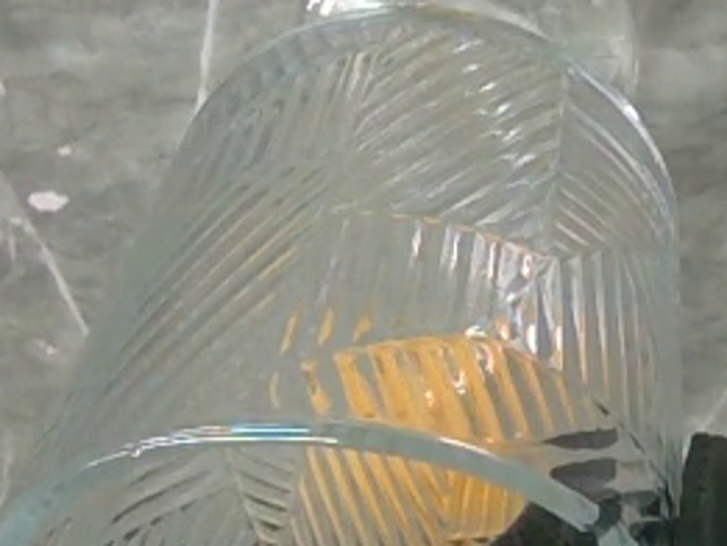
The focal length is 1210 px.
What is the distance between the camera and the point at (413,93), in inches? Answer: 5.9 inches.
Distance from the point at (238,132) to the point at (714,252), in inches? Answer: Close to 5.0 inches.
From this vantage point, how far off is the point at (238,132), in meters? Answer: 0.155 meters or so.
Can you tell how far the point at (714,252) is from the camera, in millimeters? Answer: The point at (714,252) sits about 246 millimeters away.
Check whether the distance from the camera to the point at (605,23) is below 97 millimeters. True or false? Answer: False
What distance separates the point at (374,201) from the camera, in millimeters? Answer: Roughly 136 millimeters.
